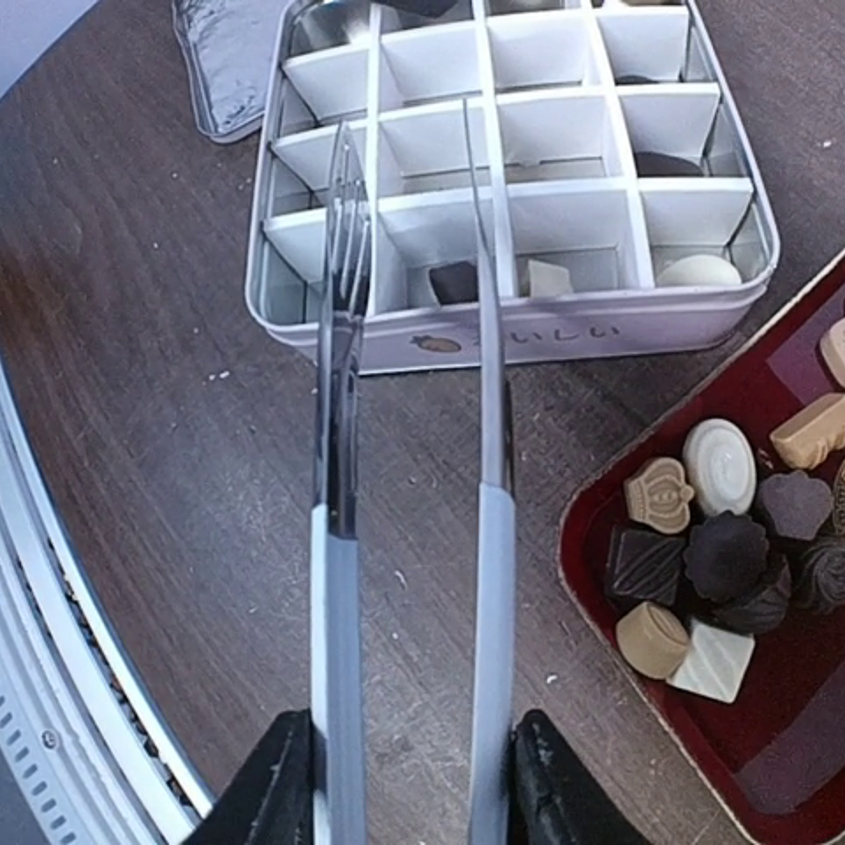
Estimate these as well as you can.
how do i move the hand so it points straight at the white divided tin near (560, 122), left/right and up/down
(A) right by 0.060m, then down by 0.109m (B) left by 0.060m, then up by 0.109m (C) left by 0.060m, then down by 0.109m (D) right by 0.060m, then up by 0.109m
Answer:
D
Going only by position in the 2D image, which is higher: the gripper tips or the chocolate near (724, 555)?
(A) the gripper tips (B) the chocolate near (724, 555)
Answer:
B
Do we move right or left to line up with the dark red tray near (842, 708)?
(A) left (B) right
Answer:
B
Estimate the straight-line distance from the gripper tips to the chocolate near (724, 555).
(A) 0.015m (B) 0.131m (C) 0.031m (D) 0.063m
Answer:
B
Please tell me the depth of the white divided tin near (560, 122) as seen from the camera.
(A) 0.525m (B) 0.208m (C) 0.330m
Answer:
B
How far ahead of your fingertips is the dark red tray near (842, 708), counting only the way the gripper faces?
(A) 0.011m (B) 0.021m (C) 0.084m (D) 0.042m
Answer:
D
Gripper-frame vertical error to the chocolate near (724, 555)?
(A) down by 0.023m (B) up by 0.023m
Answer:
A
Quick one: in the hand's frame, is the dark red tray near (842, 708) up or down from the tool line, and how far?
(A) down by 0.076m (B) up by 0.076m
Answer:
A
